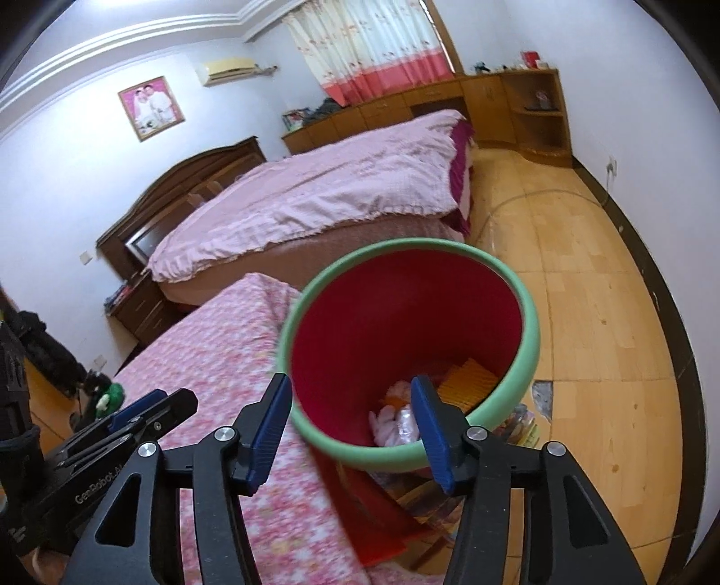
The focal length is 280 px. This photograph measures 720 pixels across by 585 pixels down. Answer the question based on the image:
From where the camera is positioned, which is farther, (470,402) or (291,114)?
(291,114)

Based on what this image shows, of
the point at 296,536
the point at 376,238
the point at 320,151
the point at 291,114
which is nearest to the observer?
the point at 296,536

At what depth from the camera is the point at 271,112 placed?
9.310 feet

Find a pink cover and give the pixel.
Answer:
[323,188]

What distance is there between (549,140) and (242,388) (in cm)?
253.9

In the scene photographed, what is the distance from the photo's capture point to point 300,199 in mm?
991

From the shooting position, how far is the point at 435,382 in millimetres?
407

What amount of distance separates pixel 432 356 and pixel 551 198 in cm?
155.7

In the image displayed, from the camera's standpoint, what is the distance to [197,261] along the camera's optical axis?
122.8 centimetres

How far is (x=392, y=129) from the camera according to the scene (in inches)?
63.18

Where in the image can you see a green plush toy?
(107, 397)

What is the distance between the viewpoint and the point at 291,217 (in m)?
0.912

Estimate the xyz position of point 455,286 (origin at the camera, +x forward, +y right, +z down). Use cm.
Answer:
(30.5, 11.7, -2.5)

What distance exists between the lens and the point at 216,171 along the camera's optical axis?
228.5cm

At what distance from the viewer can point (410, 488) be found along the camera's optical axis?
1.118 ft

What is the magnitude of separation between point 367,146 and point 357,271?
1355 mm

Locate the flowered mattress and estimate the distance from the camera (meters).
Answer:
[212, 351], 0.355 meters

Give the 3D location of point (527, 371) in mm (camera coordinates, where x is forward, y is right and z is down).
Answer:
(153, 114, 42)

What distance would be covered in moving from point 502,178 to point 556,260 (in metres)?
1.045

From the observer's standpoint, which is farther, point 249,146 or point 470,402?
point 249,146
